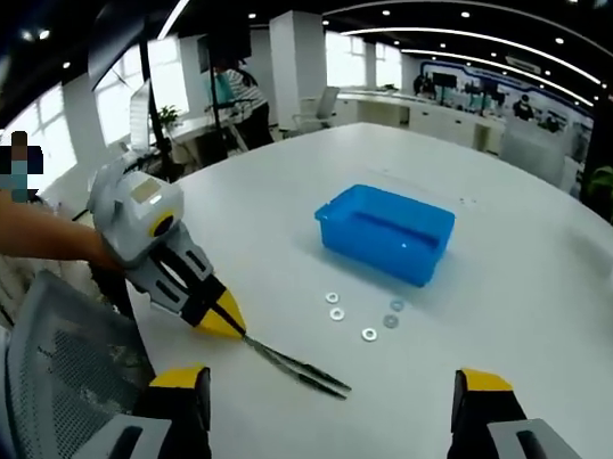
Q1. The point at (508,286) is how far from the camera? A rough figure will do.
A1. 24 cm

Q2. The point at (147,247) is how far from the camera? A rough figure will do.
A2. 17 cm

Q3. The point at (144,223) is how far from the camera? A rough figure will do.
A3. 15 cm

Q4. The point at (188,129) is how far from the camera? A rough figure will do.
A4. 191 cm

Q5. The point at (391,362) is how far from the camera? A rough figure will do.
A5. 19 cm

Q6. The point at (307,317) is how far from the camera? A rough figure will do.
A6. 25 cm

